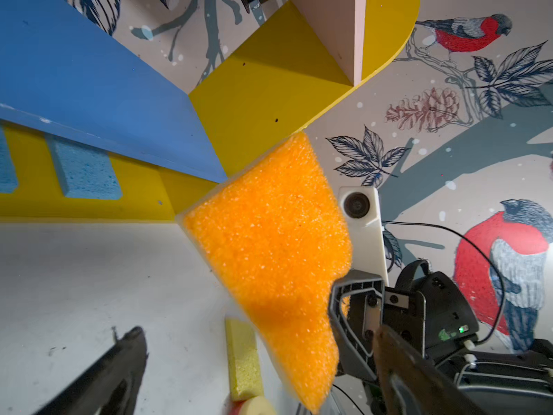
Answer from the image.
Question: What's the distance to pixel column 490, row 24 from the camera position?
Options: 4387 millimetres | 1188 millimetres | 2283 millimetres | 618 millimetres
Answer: 618 millimetres

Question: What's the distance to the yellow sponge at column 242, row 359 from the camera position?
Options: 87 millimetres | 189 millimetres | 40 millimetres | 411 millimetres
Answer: 411 millimetres

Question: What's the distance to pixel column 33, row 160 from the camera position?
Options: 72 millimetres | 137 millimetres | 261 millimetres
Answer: 261 millimetres

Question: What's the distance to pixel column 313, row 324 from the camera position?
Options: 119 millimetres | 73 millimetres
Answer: 119 millimetres

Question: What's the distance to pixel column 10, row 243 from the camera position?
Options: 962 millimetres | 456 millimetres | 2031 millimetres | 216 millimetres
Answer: 216 millimetres

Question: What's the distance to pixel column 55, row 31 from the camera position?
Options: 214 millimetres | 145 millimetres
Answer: 214 millimetres

